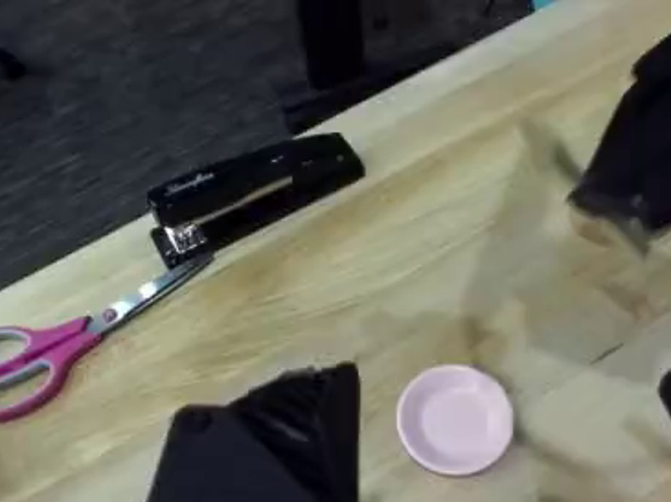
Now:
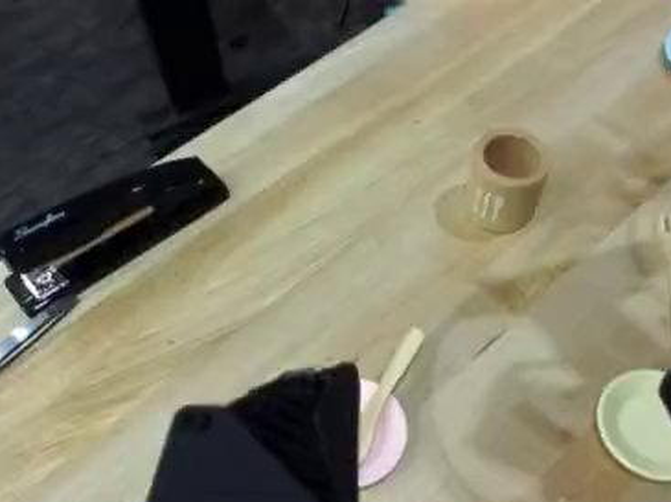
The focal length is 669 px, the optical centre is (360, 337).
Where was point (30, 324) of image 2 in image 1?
[165, 277]
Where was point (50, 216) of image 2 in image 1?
[199, 176]
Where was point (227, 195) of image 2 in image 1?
[362, 174]
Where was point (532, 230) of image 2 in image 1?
[669, 241]
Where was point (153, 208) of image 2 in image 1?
[292, 179]
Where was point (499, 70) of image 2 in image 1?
hidden
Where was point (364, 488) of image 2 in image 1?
[463, 476]
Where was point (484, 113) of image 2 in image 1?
hidden
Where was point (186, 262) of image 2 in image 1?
[316, 234]
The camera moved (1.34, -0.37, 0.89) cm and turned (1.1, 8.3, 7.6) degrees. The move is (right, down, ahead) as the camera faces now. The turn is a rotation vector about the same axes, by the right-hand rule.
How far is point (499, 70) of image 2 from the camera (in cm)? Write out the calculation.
Same point in image 1: hidden, so can't triangulate
Depth by eye ≈ 63.0 cm
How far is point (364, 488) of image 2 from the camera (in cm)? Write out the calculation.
Same point in image 1: (463, 476)
Lens distortion: small
Corrected for the turn = (463, 476) rotated by (-1.1, -8.3, -7.6) degrees = (384, 479)
Disparity in x = 384 - 364 = 20 px
Pixels from centre = 384 - 360 = 24 px
Depth = (focal length × move right - pixels from centre × move ahead) / disparity = (669 × 1.34 - 24 × 0.89) / 20 = (896.46 - 21.36) / 20 = 875.1 / 20 = 43.8 cm
